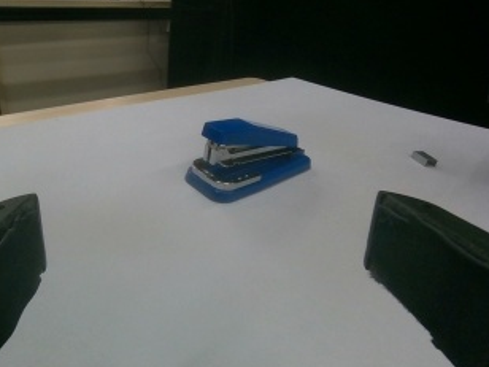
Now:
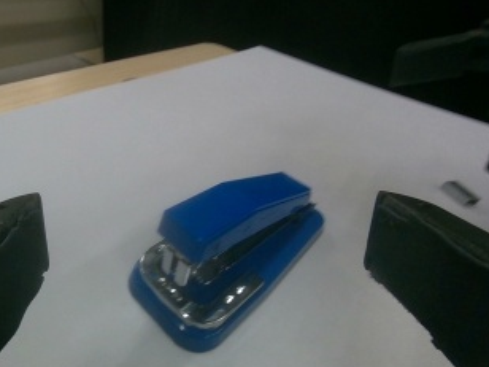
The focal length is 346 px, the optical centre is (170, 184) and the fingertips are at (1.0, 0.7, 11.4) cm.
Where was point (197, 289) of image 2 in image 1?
[218, 168]
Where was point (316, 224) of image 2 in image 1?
[304, 162]
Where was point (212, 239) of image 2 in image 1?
[228, 132]
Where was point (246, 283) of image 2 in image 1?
[251, 173]
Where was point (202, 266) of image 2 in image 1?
[223, 153]
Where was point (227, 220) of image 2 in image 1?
[237, 127]
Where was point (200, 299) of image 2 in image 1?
[220, 173]
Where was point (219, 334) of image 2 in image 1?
[232, 195]
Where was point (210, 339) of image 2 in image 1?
[226, 194]
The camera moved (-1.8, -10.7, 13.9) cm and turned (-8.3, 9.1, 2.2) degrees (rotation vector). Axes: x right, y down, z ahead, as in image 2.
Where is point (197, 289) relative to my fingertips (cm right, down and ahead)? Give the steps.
In image 1: (218, 168)
Lens distortion: small
Corrected for the turn = (218, 168) rotated by (8.3, -9.1, -2.2) degrees = (161, 117)
Parallax in y = 117 - 289 = -172 px
Pixels from centre = 117 - 184 = -67 px
Depth = (focal length * move down - pixels from centre * move ahead) / parallax = (346 * (-10.7) - (-67) * 13.9) / (-172) = (-3702.2 - (-931.3)) / (-172) = -2770.9 / (-172) = 16.1 cm
Right of the camera = (x - centre x) * depth / focal length = (197 - 170) * 16.1 / 346 = 1.3 cm
Down from the camera = (y - centre y) * depth / focal length = (289 - 184) * 16.1 / 346 = 4.9 cm
Offset = (right, down, depth) - fingertips = (1.3, 4.9, 16.1) - (1.0, 0.7, 11.4) = (0.3, 4.2, 4.7) cm
Between the fingers? no
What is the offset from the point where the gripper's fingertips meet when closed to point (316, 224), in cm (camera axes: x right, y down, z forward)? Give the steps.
In image 1: (304, 162)
Lens distortion: small
Corrected for the turn = (304, 162) rotated by (8.3, -9.1, -2.2) degrees = (244, 109)
Parallax in y = 109 - 224 = -115 px
Pixels from centre = 109 - 184 = -75 px
Depth = (focal length * move down - pixels from centre * move ahead) / parallax = (346 * (-10.7) - (-75) * 13.9) / (-115) = (-3702.2 - (-1042.5)) / (-115) = -2659.7 / (-115) = 23.1 cm
Right of the camera = (x - centre x) * depth / focal length = (316 - 170) * 23.1 / 346 = 9.7 cm
Down from the camera = (y - centre y) * depth / focal length = (224 - 184) * 23.1 / 346 = 2.7 cm
Offset = (right, down, depth) - fingertips = (9.7, 2.7, 23.1) - (1.0, 0.7, 11.4) = (8.7, 2.0, 11.7) cm
Between the fingers? no
